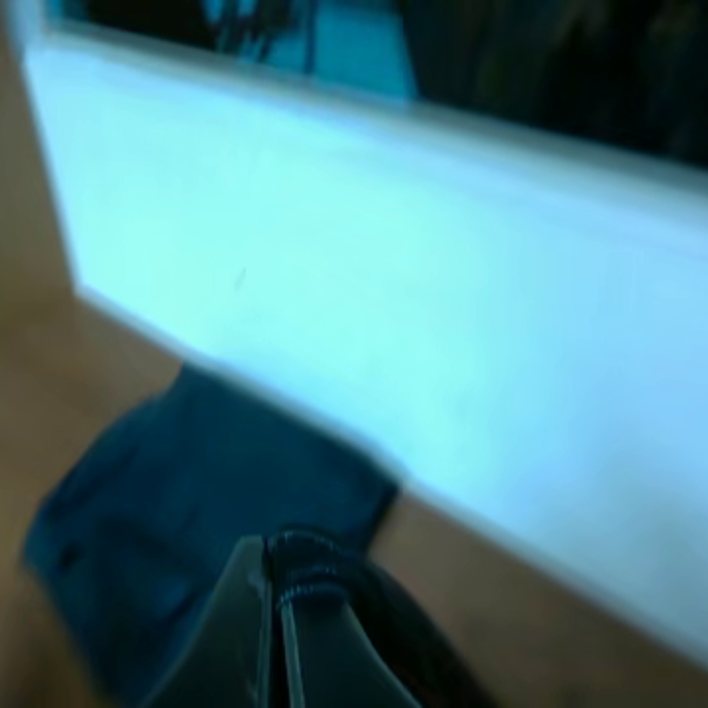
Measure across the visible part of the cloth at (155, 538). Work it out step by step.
Real span ≈ 30.0 cm
Edge pixels: (56, 605), (316, 431)
Span in the image = √((316 - 56)² + (605 - 431)²) = 313 px
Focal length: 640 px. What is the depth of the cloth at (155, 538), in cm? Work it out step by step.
Distance from the camera = focal length × real span / span in the image = 640 × 30.0 / 313 = 61.3 cm
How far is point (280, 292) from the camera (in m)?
0.673
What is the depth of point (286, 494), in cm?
61.2
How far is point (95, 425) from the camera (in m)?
0.780
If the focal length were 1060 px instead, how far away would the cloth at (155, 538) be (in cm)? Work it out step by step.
Distance from the camera = focal length × real span / span in the image = 1060 × 30.0 / 313 = 101.6 cm
